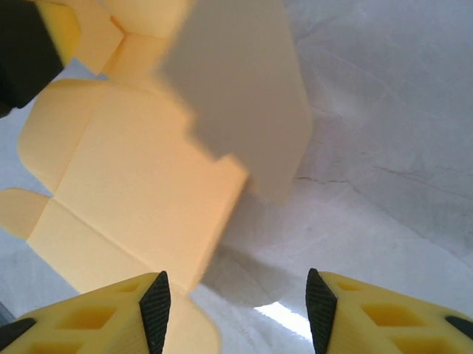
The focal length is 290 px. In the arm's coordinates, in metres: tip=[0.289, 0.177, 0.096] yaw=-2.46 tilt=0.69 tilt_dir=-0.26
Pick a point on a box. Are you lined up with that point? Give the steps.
Box: at (134, 192)
Where the gripper would land if it went straight down: (302, 248)
Gap right in the image ~ -0.107 m
Gap up in the image ~ 0.035 m
Image right, in the arm's axes = (cos(yaw), sin(yaw)) = (cos(-2.46), sin(-2.46)) = (-0.777, -0.630)
Image up, in the arm's axes = (-sin(yaw), cos(yaw)) = (0.630, -0.777)
Move = gap right * image right + gap up * image up = -0.107 * (-0.777, -0.630) + 0.035 * (0.630, -0.777) = (0.105, 0.040) m
Target = tip + move = (0.289, 0.177) + (0.105, 0.040) = (0.394, 0.217) m
Length of the move = sqrt(0.105**2 + 0.040**2) = 0.112 m
Lined up (within 0.02 m)? 0.112 >= 0.02, so no
